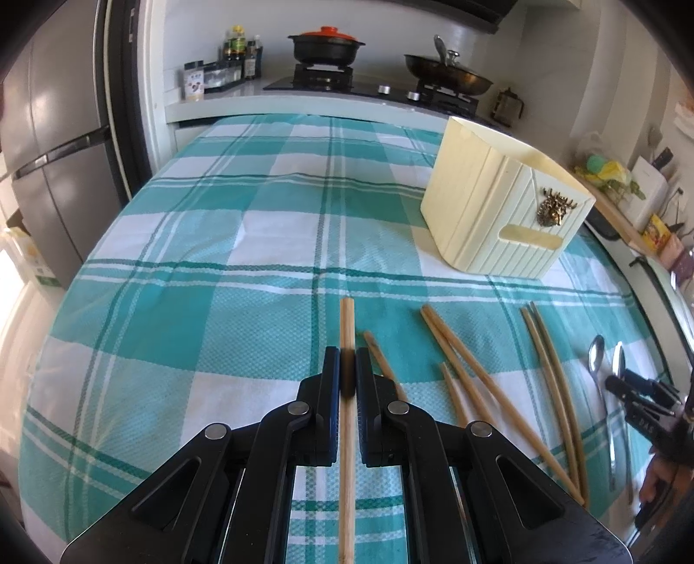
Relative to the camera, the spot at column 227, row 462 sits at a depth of 5.4 cm.
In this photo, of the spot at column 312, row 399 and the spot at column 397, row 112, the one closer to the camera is the spot at column 312, row 399.
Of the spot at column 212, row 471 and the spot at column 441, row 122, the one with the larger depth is the spot at column 441, row 122.
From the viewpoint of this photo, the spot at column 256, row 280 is 20.7 cm away.
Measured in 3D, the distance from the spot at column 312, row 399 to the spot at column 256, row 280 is 14.7 cm.
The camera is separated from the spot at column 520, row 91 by 75.6 cm.
